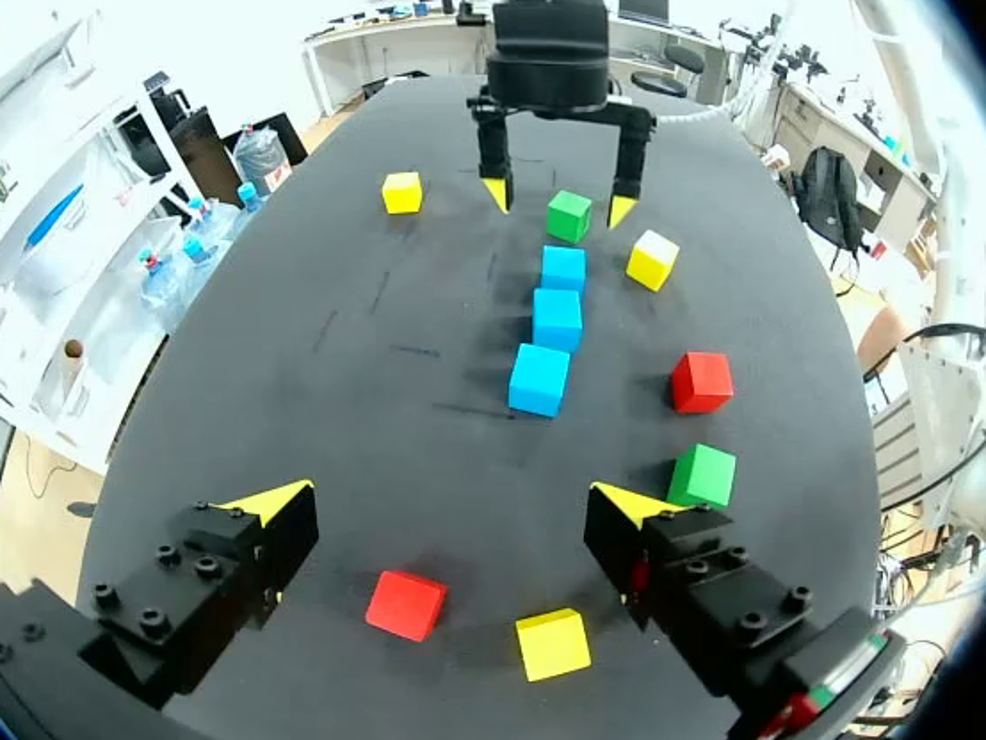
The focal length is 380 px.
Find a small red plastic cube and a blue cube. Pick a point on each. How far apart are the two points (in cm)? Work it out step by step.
Small red plastic cube: at (406, 602), depth ≈ 14.8 cm
Blue cube: at (536, 386), depth ≈ 20.2 cm
Difference across the image ≈ 12.0 cm
Depth difference = 20.2 - 14.8 = 5.4 cm
Total distance = √(difference across the image² + depth difference²) = √(12.0² + 5.4²) = 13.2 cm
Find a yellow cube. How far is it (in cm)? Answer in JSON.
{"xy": [552, 637], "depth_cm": 13.0}
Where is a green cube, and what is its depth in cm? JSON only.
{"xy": [703, 472], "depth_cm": 16.0}
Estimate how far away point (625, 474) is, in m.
0.195
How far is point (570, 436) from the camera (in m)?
0.213
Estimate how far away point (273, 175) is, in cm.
172.3
